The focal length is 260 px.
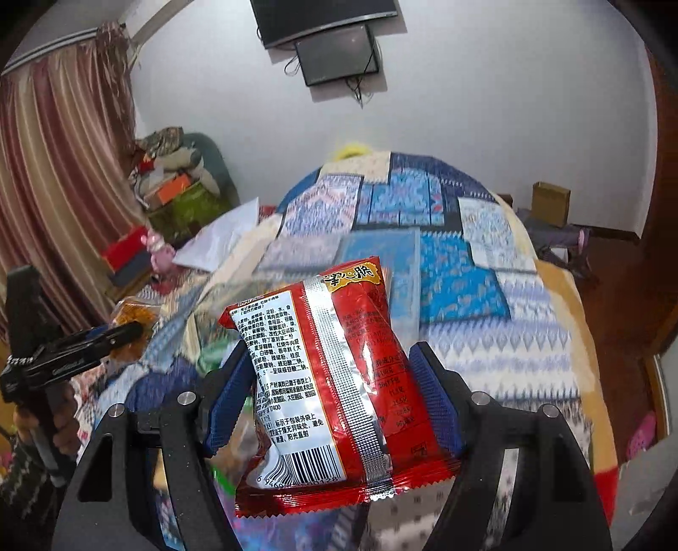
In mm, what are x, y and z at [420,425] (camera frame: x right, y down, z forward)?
(34, 54, 84)

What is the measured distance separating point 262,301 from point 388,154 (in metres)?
0.688

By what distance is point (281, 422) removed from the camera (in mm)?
87

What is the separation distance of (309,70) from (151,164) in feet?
4.230

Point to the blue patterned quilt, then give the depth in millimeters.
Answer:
(466, 271), 351 millimeters

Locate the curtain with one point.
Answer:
[55,169]

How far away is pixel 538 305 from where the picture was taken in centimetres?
26.6

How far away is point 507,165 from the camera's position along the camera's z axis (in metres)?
1.088

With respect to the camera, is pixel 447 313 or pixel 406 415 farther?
pixel 447 313

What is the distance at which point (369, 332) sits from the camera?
0.104 m

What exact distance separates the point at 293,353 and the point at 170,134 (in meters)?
2.112

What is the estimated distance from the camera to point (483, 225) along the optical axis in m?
0.459

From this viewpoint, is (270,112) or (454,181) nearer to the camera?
(454,181)

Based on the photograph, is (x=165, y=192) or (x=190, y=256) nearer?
(x=190, y=256)

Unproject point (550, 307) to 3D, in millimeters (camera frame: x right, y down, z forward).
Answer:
(294, 35, 260)

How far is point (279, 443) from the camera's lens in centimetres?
8.3

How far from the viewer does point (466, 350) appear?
25.4 centimetres

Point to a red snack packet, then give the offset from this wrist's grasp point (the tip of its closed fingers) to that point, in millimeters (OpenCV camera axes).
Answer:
[334,377], offset (0, 0, -34)

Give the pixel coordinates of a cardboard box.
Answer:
[551,204]

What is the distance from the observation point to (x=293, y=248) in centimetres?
51.0

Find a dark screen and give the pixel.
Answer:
[334,51]

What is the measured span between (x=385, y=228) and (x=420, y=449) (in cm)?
48.0
